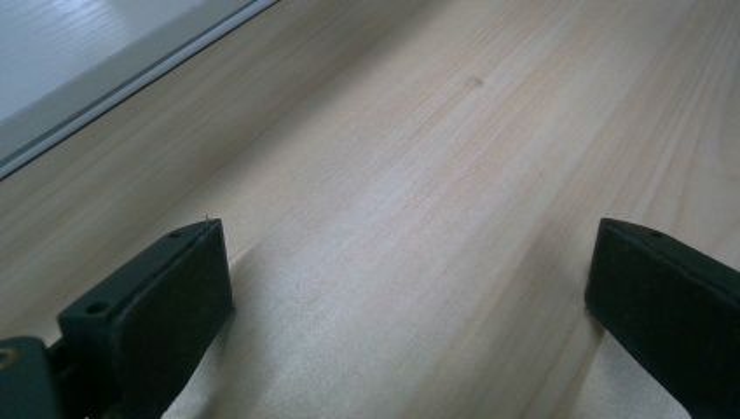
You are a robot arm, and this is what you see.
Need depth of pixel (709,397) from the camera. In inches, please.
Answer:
2.4 inches
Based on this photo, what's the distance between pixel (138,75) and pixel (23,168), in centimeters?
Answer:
4.5 centimeters
